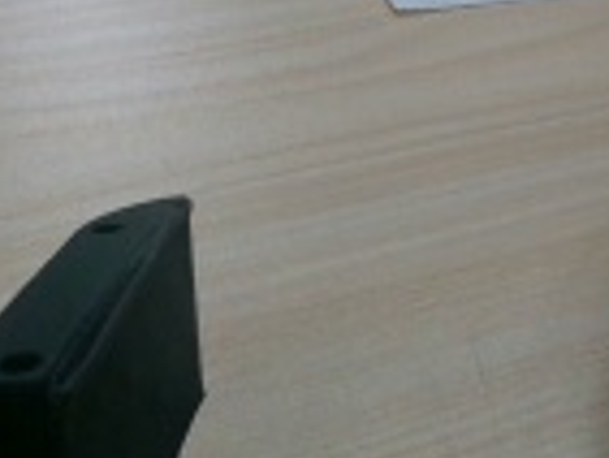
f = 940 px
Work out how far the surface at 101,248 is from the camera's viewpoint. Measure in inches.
3.6 inches.
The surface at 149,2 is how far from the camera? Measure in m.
0.246 metres.
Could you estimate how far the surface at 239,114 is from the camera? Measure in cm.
21.5 centimetres.
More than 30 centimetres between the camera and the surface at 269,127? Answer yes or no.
No.
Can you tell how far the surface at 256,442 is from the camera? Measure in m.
0.156 metres.
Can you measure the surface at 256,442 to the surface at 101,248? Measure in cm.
7.3 centimetres.
